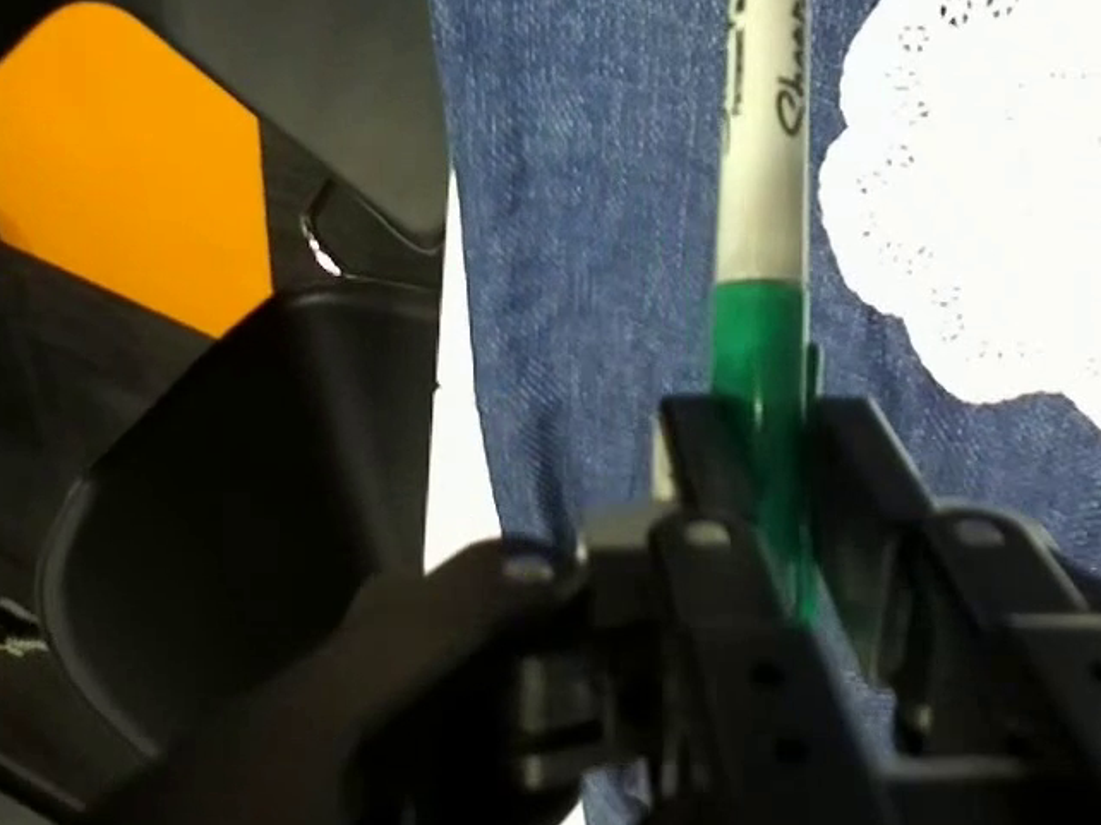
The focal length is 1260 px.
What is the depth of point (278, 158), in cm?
171.3
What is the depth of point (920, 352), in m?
0.551
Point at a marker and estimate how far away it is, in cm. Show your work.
Location: (765, 379)
Edges: (721, 170), (806, 170)
Size in pixels = 806 − 721 = 85 px
True size ≈ 1.1 cm
Depth = focal length × true size / size in pixels = 1260 × 1.1 / 85 = 16.3 cm
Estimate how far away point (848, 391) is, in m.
0.581
